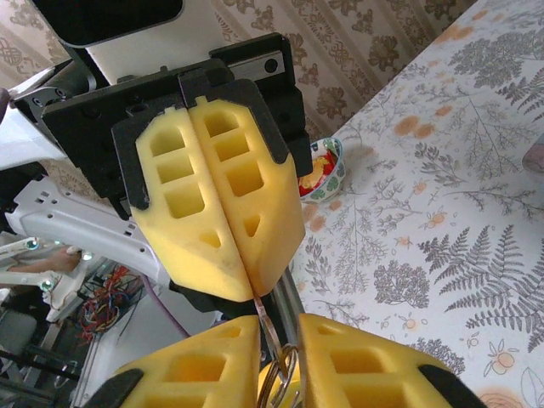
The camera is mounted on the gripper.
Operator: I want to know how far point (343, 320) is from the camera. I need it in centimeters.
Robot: 37.3 centimeters.
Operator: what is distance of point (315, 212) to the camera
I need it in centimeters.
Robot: 53.5 centimeters.
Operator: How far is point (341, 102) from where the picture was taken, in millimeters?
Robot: 704 millimeters.
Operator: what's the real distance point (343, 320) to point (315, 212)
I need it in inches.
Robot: 7.9 inches.
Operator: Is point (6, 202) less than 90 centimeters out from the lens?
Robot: Yep.
